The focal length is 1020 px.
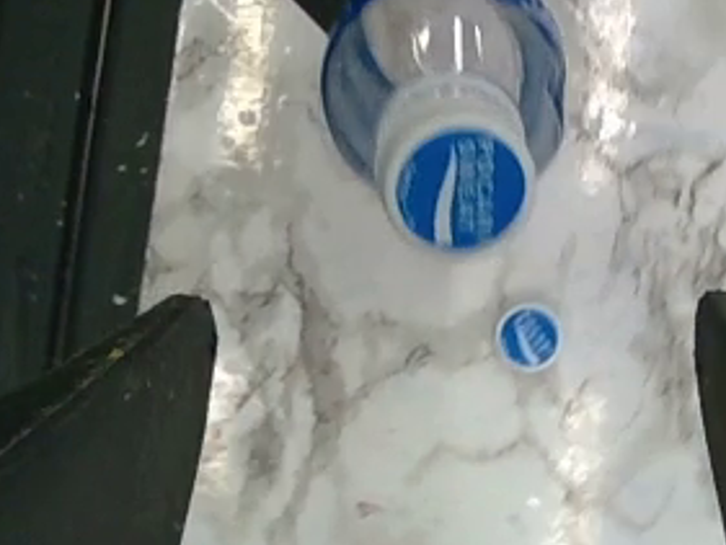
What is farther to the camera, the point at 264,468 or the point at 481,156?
the point at 264,468

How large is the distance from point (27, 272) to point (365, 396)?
15.8 centimetres

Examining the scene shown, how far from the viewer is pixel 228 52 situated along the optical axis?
45.2 centimetres

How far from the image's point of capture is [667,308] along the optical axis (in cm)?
43.4

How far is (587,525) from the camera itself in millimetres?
439

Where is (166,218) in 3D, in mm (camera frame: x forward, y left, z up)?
(456, 84, 24)

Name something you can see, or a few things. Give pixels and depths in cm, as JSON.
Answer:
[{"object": "blue cap", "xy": [461, 187], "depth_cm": 18.9}]

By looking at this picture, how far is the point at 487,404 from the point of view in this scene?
443 millimetres

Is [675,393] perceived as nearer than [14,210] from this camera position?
Yes

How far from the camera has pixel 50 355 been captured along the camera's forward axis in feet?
1.541

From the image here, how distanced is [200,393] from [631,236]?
0.319 metres

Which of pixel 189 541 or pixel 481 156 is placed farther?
pixel 189 541

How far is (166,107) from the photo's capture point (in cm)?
46.1

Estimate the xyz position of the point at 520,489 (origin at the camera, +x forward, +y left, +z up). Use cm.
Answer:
(44.2, -6.9, -9.3)

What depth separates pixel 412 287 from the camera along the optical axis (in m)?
0.446

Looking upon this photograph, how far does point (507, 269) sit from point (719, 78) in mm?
127

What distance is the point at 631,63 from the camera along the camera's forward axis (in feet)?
1.422

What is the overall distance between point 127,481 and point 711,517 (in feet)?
1.209
